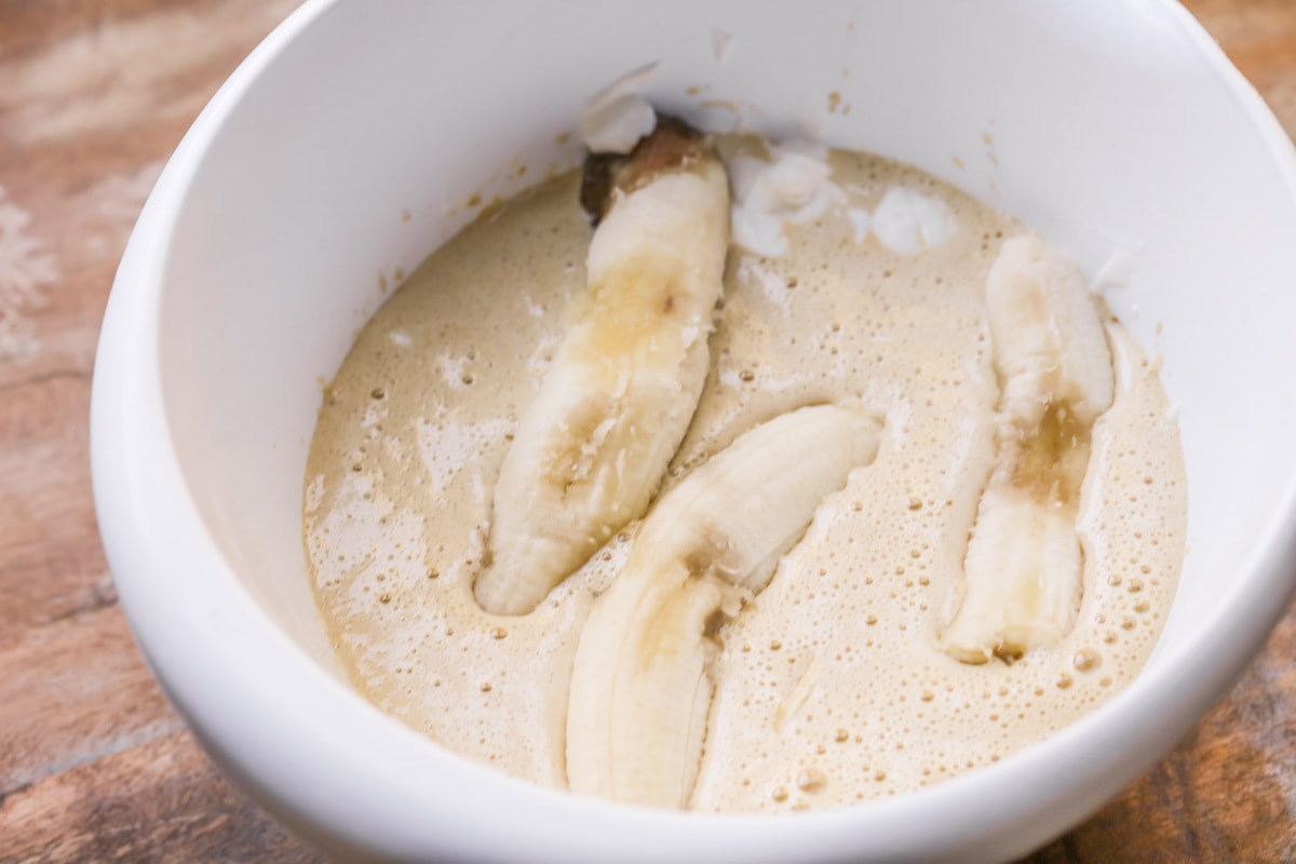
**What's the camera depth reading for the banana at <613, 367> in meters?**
0.483 metres or so.

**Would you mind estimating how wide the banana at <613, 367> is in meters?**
0.036 metres wide.

